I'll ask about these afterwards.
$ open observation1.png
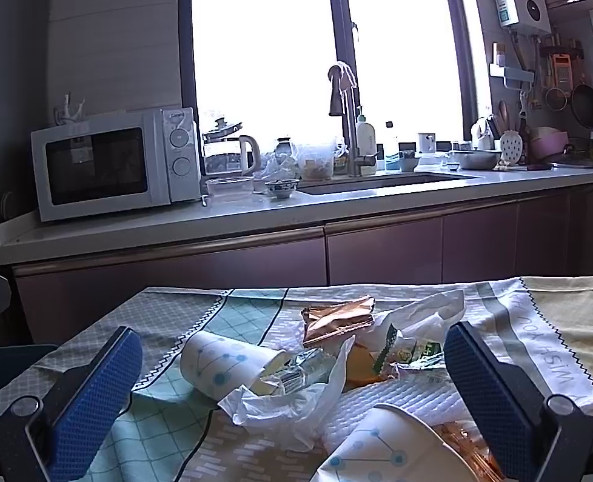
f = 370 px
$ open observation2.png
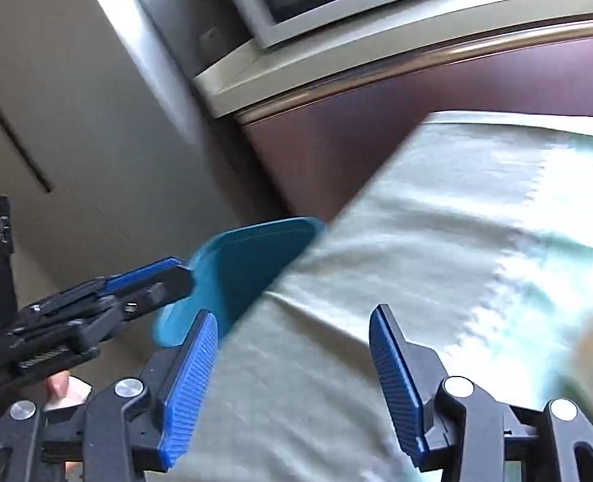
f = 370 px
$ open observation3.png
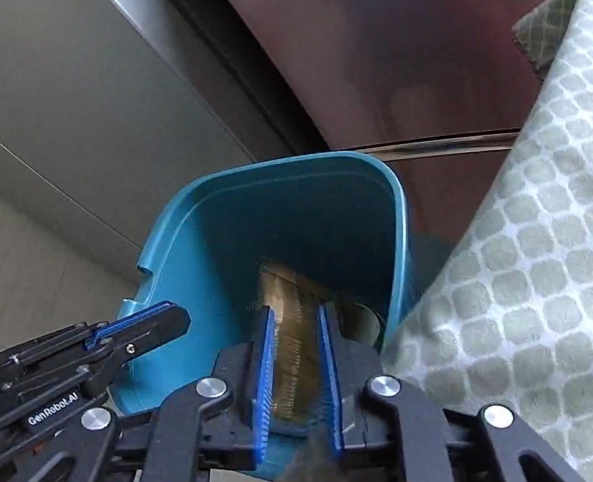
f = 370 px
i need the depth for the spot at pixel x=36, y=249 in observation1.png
25.9 inches
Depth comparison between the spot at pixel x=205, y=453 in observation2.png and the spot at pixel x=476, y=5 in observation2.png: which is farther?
The spot at pixel x=476, y=5 in observation2.png
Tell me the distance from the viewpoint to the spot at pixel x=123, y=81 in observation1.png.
44.9 inches
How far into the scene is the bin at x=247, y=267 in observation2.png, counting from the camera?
20.6 inches
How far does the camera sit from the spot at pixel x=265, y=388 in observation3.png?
3.3 inches
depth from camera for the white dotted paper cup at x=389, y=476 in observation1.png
6.8 inches
